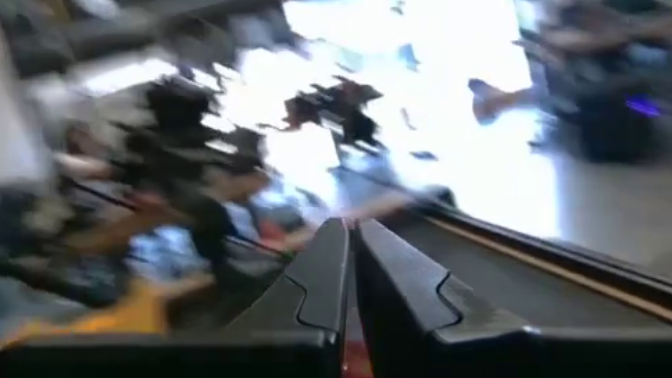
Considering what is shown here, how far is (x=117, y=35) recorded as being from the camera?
2.97 meters

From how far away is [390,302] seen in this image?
7.5 centimetres

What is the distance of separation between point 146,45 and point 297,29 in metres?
1.08

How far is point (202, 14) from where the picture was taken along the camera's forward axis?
3.13m

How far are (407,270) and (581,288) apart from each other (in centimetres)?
53.5

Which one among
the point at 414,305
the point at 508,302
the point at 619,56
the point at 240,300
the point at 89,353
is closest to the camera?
the point at 89,353

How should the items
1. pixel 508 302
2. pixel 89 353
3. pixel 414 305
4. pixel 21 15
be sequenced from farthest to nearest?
1. pixel 21 15
2. pixel 508 302
3. pixel 414 305
4. pixel 89 353

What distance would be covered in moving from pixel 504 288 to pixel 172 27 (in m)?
3.12

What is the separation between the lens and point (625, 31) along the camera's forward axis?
318.8 centimetres

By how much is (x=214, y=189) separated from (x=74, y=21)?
300.5 cm

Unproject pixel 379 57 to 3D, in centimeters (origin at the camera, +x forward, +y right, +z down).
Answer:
(336.6, 32.4, -98.4)

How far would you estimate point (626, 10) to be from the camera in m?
3.18

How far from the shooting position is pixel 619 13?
10.470 feet

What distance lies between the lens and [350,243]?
0.314ft

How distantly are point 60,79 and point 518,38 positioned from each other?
3.22 metres

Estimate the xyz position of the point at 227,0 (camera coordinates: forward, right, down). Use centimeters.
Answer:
(316.1, -78.6, -135.4)

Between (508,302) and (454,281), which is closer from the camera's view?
(454,281)

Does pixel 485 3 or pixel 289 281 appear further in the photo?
pixel 485 3

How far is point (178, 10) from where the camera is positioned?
10.126ft

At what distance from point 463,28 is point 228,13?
1736 millimetres

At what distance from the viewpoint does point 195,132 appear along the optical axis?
1.954 feet

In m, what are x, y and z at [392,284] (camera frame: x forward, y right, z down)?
(0.075, 0.009, 0.015)

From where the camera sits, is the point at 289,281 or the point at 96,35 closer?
the point at 289,281
